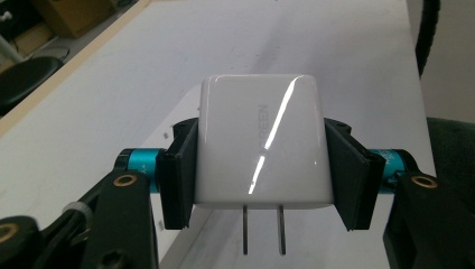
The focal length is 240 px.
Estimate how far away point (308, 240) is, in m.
0.182
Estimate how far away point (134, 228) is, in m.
0.054
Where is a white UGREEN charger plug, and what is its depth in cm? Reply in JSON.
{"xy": [262, 168], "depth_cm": 9.3}
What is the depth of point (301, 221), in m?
0.192
